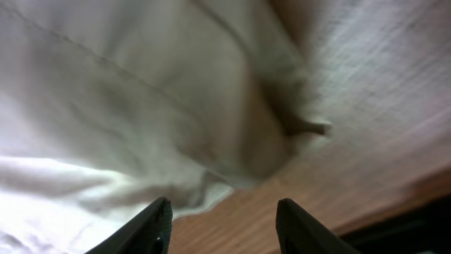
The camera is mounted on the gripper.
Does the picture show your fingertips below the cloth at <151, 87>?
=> yes
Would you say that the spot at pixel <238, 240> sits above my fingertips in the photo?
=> no
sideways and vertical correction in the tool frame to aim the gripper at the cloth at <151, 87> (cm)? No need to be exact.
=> left by 3 / up by 5
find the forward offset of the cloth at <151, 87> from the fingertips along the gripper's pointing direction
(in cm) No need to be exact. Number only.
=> 1
